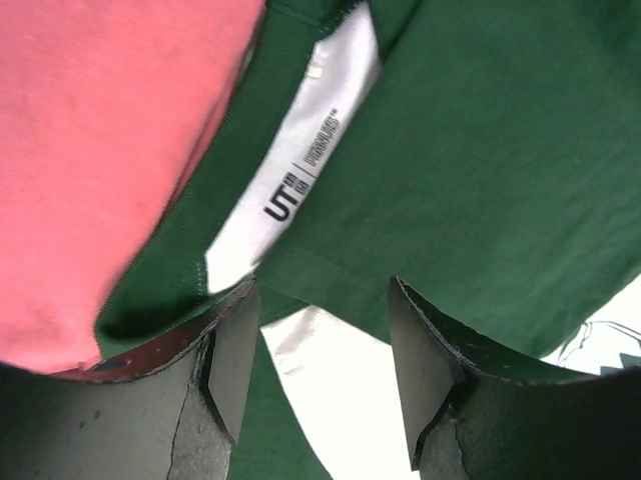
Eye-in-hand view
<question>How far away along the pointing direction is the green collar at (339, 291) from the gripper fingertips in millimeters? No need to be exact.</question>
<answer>20 mm</answer>
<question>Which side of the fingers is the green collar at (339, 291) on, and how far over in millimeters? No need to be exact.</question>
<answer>right by 8 mm</answer>
